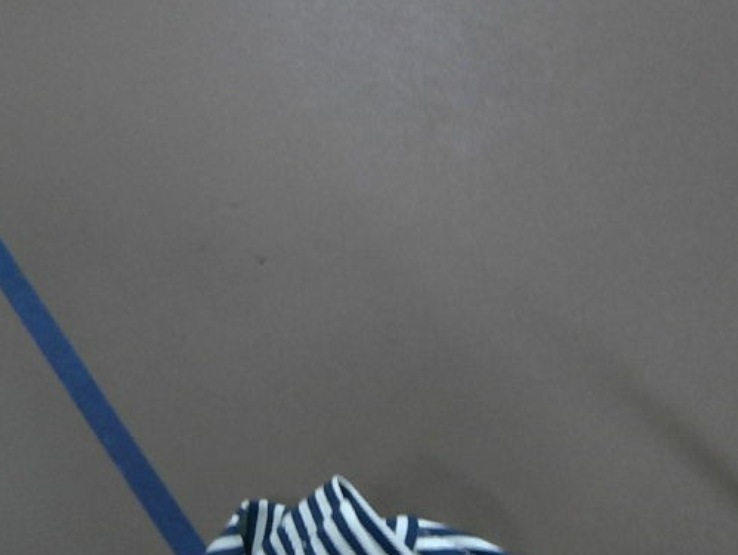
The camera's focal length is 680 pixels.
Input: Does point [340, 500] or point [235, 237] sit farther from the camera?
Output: point [235, 237]
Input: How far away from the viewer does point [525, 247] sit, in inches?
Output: 8.2 inches
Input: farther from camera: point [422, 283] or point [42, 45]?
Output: point [42, 45]
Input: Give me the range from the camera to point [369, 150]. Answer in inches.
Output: 8.7 inches
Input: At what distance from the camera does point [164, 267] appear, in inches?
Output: 8.9 inches
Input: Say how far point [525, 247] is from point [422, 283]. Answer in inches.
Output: 1.3 inches
